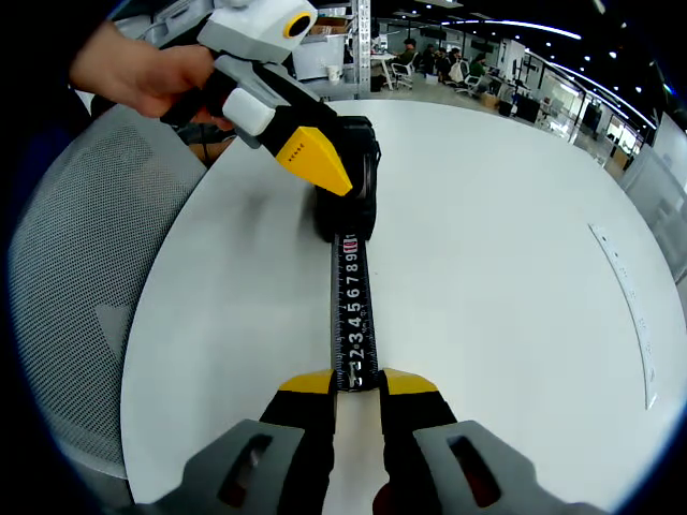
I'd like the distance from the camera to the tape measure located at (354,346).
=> I'd estimate 11.7 centimeters.
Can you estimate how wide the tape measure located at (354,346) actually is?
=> My estimate is 2.3 centimeters.
